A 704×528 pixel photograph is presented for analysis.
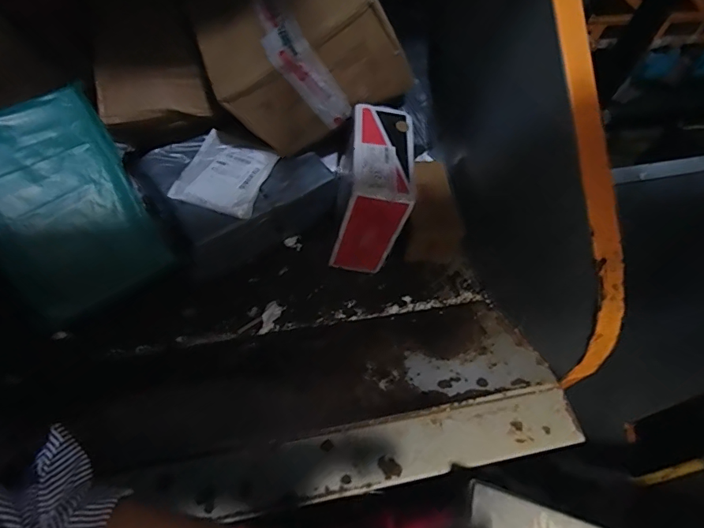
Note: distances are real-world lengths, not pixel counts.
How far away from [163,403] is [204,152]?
0.38m

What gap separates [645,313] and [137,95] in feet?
5.05

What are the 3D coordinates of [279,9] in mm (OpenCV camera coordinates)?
(-94, -332, 582)

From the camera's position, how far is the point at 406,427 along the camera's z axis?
56.1 cm

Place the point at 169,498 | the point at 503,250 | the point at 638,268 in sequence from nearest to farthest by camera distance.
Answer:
the point at 169,498
the point at 503,250
the point at 638,268

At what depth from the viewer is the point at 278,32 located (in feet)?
1.89

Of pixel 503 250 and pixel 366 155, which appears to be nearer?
pixel 366 155

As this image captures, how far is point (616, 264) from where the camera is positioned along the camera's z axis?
0.52 m

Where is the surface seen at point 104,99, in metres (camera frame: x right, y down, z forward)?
(-0.386, -0.258, 0.698)

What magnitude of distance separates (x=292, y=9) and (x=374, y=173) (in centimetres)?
23.5

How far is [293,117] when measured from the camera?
2.172 ft

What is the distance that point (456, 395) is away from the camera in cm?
59.0

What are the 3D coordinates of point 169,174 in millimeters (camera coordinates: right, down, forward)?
(-281, -138, 700)

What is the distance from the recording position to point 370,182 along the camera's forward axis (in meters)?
0.60

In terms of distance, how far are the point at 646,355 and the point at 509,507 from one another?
1289 millimetres

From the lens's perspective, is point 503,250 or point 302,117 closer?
point 302,117

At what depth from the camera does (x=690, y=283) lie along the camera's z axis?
141.2 cm

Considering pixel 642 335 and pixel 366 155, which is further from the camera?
pixel 642 335

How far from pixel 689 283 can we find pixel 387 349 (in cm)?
120.1

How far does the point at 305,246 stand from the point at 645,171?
2.573 ft

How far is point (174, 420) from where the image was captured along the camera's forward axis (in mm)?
561

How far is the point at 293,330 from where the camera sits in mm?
706

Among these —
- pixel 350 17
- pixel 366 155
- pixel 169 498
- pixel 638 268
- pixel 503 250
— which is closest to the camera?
pixel 169 498
